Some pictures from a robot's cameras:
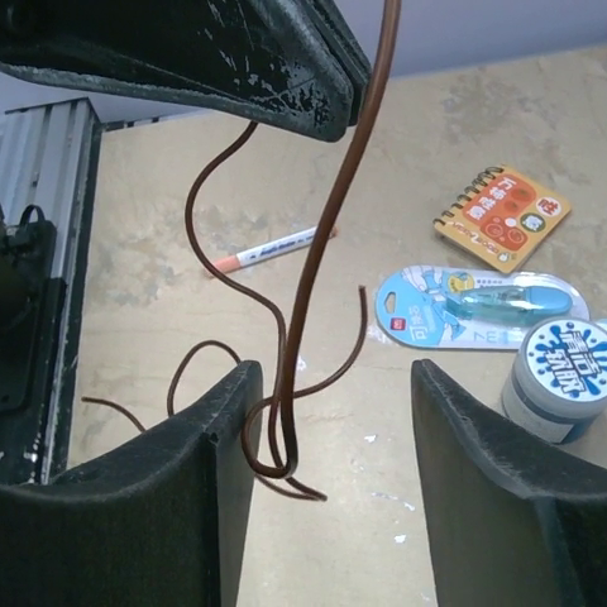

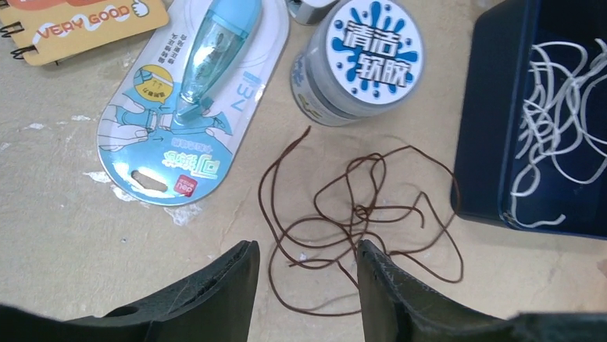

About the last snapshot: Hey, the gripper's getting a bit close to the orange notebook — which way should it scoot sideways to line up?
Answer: Left
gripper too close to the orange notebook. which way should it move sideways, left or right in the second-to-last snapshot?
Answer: Left
